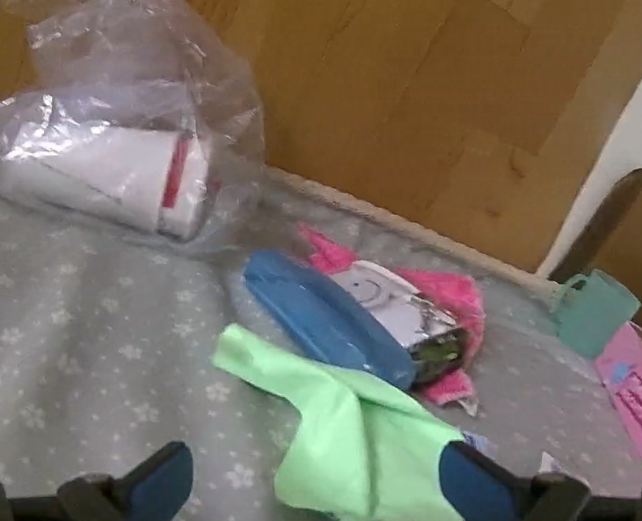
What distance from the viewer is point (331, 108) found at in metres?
0.462

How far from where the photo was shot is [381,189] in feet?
1.684

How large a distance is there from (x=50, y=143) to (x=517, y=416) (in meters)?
0.390

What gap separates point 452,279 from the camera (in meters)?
0.421

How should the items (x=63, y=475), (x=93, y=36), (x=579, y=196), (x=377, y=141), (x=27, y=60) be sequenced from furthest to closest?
(x=579, y=196) → (x=377, y=141) → (x=27, y=60) → (x=93, y=36) → (x=63, y=475)

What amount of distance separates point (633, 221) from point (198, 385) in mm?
567

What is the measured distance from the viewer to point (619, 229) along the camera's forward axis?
0.564m

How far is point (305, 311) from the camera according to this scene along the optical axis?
32.1 centimetres

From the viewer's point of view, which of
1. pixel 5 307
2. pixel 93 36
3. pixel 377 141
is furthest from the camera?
pixel 377 141

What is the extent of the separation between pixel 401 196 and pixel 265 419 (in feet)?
1.094

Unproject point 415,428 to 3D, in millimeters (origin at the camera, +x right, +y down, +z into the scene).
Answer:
(50, 88, 257)

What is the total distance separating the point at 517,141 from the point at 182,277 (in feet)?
1.230

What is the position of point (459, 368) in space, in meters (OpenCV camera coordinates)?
(0.099, 0.076, 0.352)

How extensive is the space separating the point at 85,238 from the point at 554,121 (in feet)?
1.542

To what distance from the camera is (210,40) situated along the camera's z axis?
376mm

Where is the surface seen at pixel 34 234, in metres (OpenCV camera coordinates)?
(-0.185, -0.022, 0.294)

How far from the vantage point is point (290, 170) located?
48.8cm

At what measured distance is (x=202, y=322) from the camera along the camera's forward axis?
0.291m

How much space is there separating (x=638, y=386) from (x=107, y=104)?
54.4 centimetres

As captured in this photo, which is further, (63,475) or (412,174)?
(412,174)

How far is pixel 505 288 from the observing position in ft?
1.897
